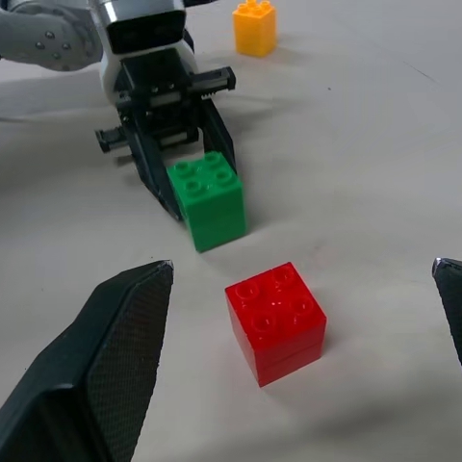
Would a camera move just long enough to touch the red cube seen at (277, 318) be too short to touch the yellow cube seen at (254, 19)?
yes
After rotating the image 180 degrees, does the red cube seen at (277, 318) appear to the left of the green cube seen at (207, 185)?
yes
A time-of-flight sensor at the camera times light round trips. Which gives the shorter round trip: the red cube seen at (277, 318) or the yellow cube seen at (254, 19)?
the red cube
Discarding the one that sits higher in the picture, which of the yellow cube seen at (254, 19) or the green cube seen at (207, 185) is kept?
the green cube
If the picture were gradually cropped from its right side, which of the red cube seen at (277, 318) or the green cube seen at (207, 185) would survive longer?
the green cube
